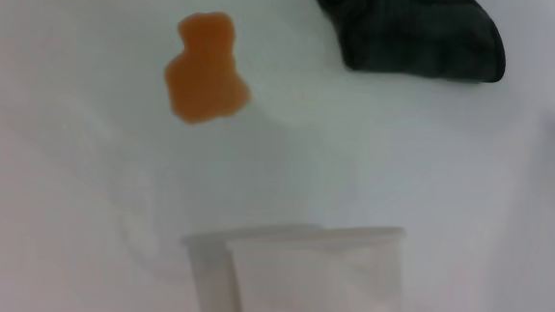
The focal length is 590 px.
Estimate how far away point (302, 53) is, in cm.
32.0
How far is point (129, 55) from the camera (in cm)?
27.7
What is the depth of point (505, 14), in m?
0.40
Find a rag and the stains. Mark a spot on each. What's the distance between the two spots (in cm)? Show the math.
Rag: pixel (404, 6), depth ≈ 32.3 cm
Stains: pixel (207, 70), depth ≈ 29.1 cm
Offset across the image ≈ 11.2 cm
Depth offset = 32.3 - 29.1 = 3.2 cm
Total distance = √(offset across the image² + depth offset²) = √(11.2² + 3.2²) = 11.6 cm
